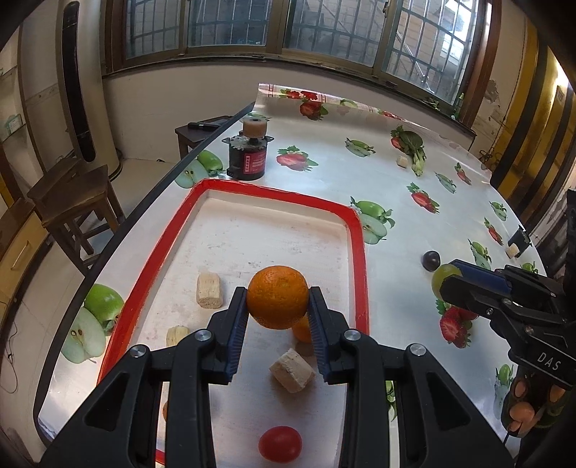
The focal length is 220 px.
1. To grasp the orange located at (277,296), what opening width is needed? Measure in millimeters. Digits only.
32
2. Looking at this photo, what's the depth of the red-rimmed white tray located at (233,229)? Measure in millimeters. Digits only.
257
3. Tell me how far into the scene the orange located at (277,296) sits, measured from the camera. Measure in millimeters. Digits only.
105
